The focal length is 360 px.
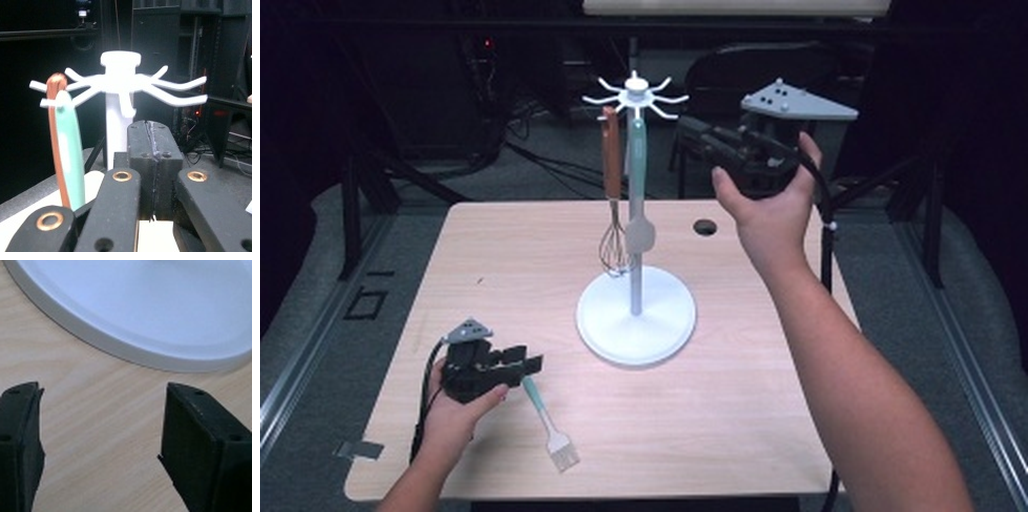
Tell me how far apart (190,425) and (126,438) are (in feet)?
0.282

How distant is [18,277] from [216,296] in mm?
139

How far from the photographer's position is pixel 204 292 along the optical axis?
265mm

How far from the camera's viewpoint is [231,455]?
8.1cm

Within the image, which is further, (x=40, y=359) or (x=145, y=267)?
(x=145, y=267)

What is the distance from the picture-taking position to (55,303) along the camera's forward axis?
20.0cm

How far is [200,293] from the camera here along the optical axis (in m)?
0.261

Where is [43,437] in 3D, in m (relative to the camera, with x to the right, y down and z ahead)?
(-0.038, 0.023, 0.160)

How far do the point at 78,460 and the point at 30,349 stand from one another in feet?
0.217

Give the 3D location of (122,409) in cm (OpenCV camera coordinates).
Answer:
(-0.2, 1.2, 18.8)

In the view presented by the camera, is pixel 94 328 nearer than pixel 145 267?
Yes

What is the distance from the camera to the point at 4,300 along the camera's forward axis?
0.656ft

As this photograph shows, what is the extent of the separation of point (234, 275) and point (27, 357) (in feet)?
0.612

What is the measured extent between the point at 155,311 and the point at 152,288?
0.070 ft

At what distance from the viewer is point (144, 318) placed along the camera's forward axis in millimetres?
221

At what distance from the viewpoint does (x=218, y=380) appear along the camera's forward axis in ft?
0.762

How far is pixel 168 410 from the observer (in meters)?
0.113

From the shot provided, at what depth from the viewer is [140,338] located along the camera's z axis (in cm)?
20.8

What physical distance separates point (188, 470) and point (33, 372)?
10.8cm

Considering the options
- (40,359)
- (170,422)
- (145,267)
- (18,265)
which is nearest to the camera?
(170,422)

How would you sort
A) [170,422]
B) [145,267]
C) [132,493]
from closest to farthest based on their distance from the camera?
1. [170,422]
2. [132,493]
3. [145,267]

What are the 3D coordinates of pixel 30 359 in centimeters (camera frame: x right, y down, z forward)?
(-5.0, -1.4, 18.3)
